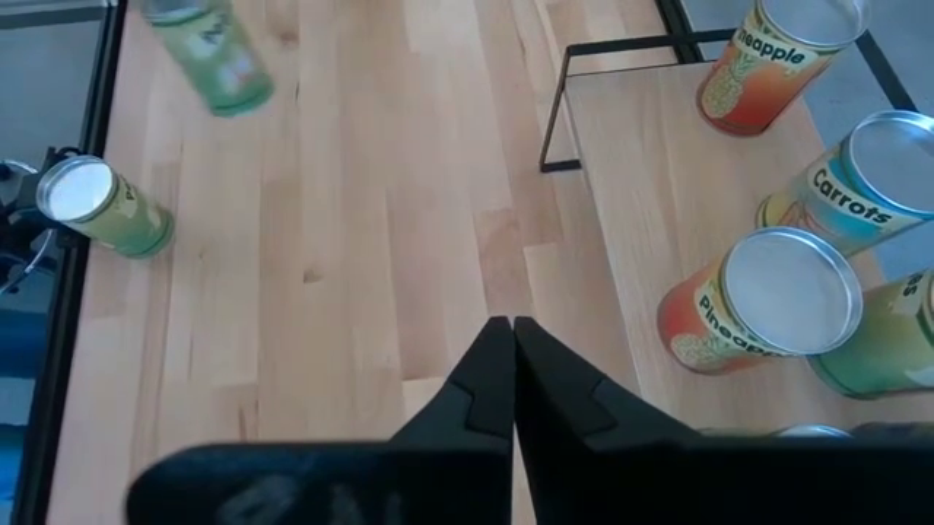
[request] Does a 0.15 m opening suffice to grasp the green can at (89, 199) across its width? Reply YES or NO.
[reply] YES
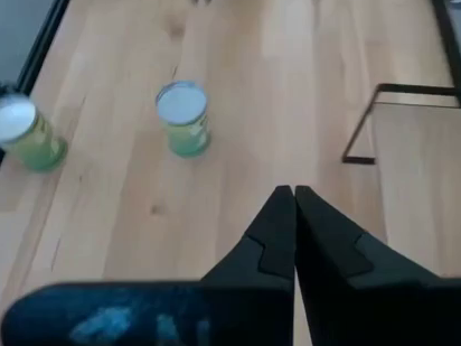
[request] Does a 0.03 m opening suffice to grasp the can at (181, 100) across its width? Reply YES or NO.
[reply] NO
